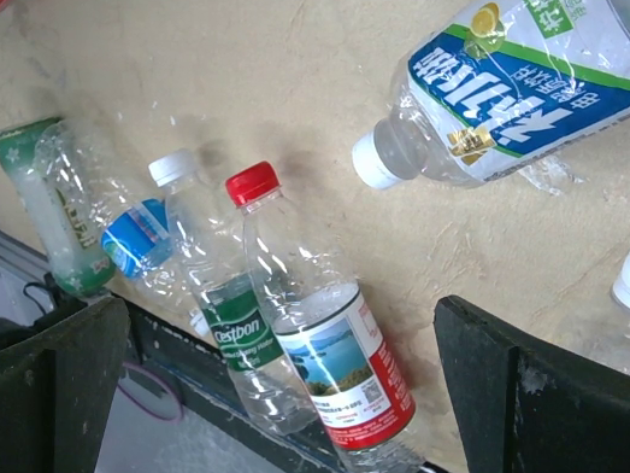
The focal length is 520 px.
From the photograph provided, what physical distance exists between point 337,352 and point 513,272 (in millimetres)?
112

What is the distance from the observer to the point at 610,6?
0.156 meters

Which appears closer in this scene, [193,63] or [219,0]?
[219,0]

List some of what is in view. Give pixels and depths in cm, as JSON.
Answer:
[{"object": "blue-and-white-labelled bottle", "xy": [536, 74], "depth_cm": 17.6}]

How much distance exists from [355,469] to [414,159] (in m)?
0.222

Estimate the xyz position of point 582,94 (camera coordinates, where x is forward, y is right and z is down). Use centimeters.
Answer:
(17.1, 8.5, -4.5)

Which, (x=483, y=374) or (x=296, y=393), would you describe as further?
(x=296, y=393)

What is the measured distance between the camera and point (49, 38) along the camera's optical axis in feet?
1.503

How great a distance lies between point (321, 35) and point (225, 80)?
0.282ft

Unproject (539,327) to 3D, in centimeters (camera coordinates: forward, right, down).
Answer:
(29.0, 12.2, 5.0)

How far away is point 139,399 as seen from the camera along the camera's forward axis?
2.251ft

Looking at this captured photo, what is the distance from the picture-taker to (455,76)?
19.3 centimetres

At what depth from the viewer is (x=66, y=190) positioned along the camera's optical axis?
17.59 inches

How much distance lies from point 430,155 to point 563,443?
147 mm

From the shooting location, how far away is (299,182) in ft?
1.153

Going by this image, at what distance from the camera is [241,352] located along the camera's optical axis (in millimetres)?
375

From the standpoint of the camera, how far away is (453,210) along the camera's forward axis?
0.956ft

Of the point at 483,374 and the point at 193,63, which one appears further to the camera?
the point at 193,63
